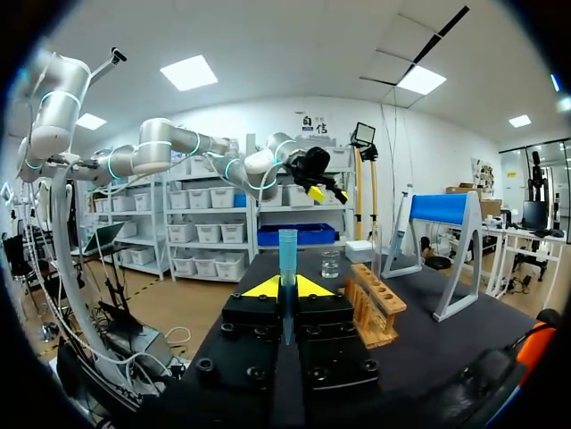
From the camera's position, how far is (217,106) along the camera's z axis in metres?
2.526

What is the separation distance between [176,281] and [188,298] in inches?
22.77

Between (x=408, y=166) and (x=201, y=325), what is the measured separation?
3415 millimetres

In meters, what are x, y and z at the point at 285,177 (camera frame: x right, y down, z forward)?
(-0.055, -0.414, 2.438)

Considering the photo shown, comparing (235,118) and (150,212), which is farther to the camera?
(235,118)

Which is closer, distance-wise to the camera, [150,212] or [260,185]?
[260,185]

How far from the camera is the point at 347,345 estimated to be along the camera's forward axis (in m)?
0.059

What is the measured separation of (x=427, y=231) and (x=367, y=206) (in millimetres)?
1180

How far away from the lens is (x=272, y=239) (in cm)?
202.9

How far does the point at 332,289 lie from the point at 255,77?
98.67 inches

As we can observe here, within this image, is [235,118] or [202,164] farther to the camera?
[235,118]

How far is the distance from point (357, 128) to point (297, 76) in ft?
3.621

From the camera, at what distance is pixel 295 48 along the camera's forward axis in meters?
1.477

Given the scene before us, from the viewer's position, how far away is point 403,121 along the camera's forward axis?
2532 mm

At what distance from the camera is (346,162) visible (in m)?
2.048

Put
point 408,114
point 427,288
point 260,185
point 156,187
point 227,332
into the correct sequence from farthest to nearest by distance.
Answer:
1. point 408,114
2. point 156,187
3. point 260,185
4. point 427,288
5. point 227,332

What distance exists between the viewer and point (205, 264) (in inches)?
80.61

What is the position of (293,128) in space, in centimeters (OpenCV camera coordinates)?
(5.5, -116.3, 254.3)

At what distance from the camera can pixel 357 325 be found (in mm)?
304

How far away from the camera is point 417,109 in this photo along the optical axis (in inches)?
97.22

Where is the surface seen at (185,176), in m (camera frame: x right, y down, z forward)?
(-1.287, -0.403, 2.055)

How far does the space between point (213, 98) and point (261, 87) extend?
78.8 cm

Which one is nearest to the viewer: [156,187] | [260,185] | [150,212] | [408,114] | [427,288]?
[427,288]
